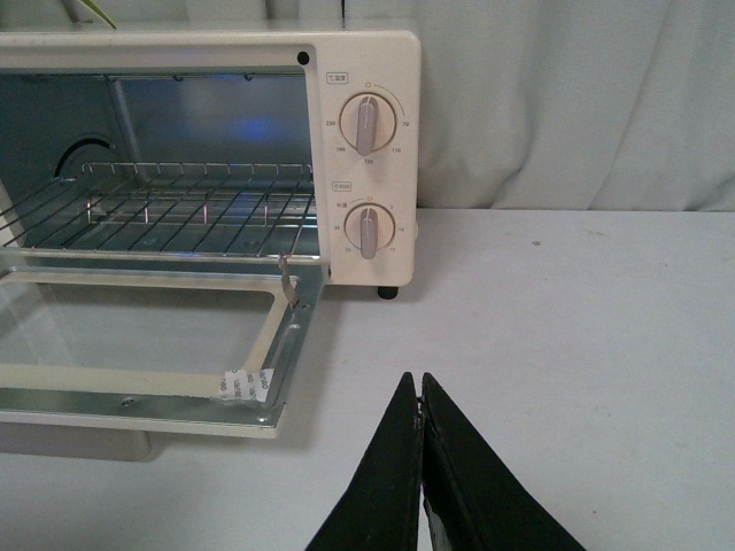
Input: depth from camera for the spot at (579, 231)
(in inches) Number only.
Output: 20.0
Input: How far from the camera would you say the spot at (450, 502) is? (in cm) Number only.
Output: 6.9
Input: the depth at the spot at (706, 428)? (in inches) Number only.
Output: 11.1
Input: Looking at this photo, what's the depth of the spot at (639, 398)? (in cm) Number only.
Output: 30.2
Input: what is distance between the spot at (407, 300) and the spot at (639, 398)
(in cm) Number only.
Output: 18.6
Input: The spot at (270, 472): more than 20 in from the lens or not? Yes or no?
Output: No.
